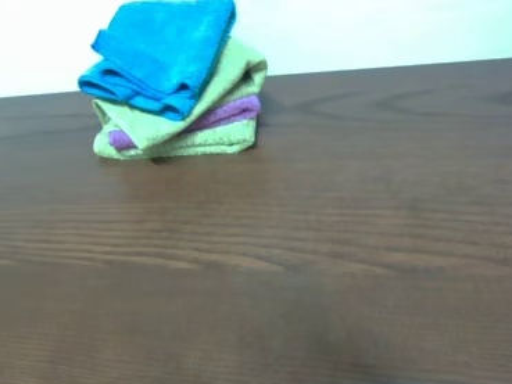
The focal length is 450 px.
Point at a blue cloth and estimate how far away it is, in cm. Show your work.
Pixel: (160, 43)
Endpoints: (109, 27), (214, 67)
Size in the image = sqrt((214 - 109)^2 + (67 - 27)^2) = 112 px
True size: about 11.3 cm
Depth = focal length * true size / size in the image = 450 * 11.3 / 112 = 45.4 cm
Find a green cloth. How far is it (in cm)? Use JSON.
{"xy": [240, 71], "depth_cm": 41.9}
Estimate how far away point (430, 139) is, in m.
0.417
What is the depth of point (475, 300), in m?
0.278
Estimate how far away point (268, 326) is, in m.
0.288
